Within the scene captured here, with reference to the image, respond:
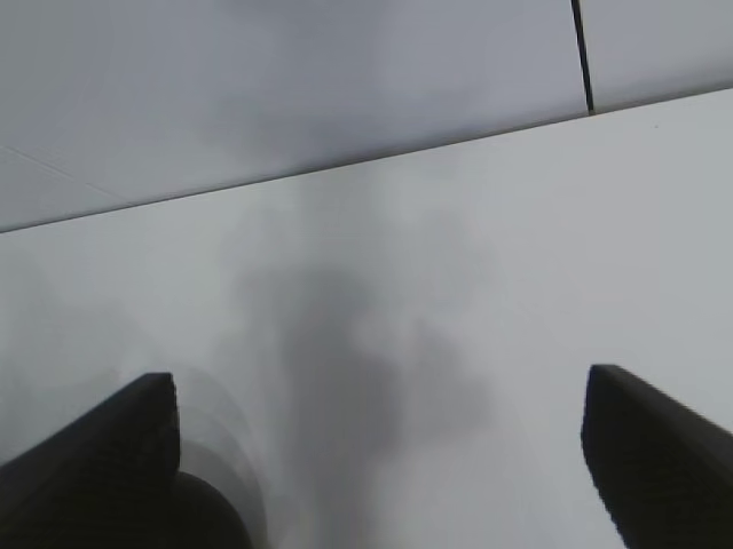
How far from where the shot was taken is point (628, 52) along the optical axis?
38.4cm

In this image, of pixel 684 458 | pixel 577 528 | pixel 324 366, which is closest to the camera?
pixel 684 458

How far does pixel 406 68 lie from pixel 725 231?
22.8 centimetres

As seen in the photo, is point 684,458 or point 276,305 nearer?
point 684,458

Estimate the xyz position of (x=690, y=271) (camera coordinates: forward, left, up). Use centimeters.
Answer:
(36.1, -20.2, -1.0)

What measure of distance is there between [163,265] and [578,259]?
1.118ft

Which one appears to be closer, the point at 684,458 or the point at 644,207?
the point at 684,458

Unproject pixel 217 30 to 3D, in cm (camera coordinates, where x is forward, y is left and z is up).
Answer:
(34.0, 8.8, 13.2)

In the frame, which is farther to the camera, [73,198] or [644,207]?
[73,198]

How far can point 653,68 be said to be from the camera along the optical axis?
15.76 inches

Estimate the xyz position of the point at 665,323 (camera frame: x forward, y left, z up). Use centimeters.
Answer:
(35.3, -18.2, -4.2)

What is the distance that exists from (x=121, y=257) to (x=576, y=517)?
0.418 metres

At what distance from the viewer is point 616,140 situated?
1.345ft

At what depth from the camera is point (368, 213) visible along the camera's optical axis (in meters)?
0.454

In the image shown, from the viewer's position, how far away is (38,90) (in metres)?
0.380

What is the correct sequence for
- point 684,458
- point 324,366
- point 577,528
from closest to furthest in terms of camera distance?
point 684,458 < point 577,528 < point 324,366

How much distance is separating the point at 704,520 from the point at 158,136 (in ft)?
1.416

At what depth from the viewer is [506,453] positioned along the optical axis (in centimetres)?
35.1

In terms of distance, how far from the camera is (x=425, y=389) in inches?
15.13

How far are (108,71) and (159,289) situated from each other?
0.194 metres

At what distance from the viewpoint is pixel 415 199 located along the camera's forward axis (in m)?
0.445

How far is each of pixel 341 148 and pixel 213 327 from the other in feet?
0.587

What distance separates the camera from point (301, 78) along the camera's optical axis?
385mm
